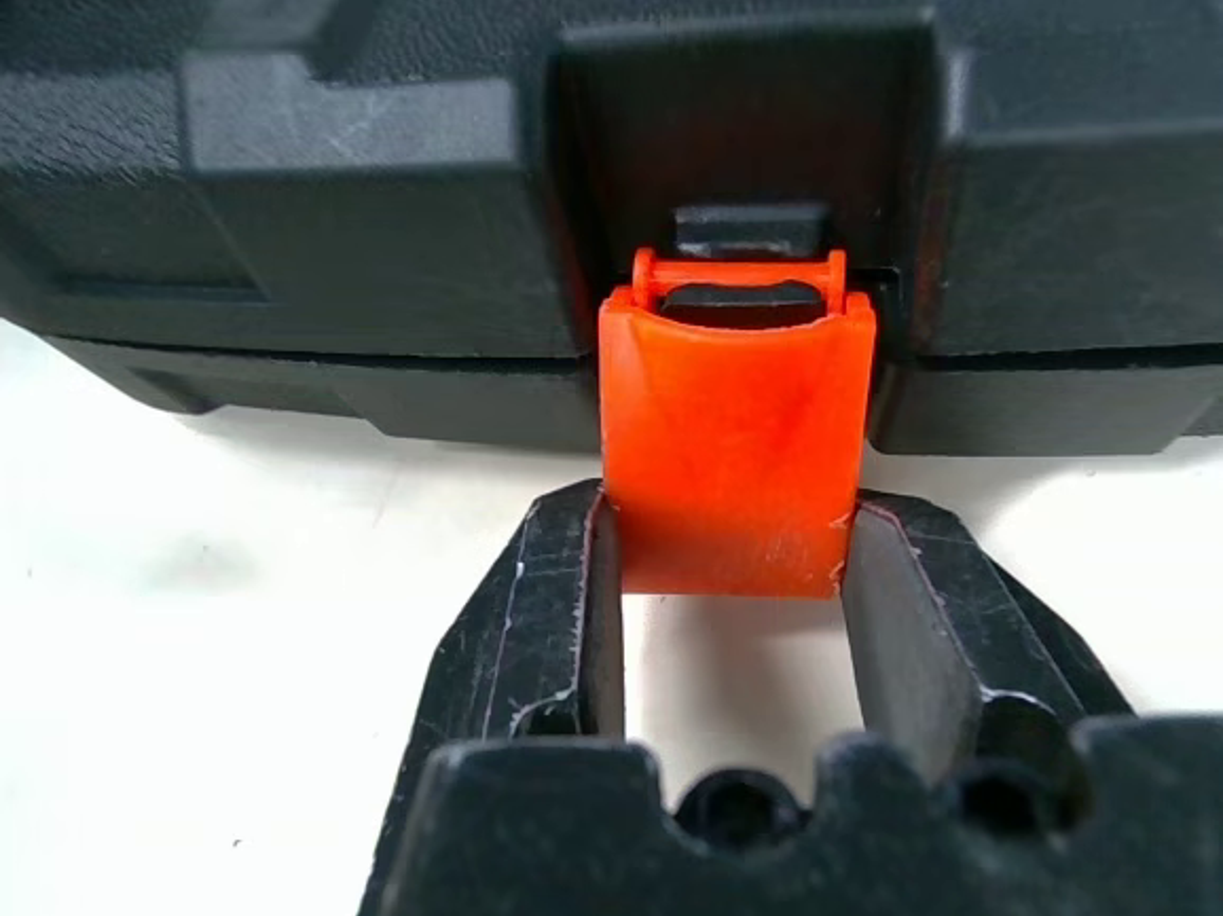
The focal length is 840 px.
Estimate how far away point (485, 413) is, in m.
0.11
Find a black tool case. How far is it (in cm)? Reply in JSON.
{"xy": [369, 204], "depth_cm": 7.6}
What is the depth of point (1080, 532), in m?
0.12
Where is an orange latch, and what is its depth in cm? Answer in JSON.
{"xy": [731, 426], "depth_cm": 9.0}
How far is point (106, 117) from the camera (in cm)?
7.8
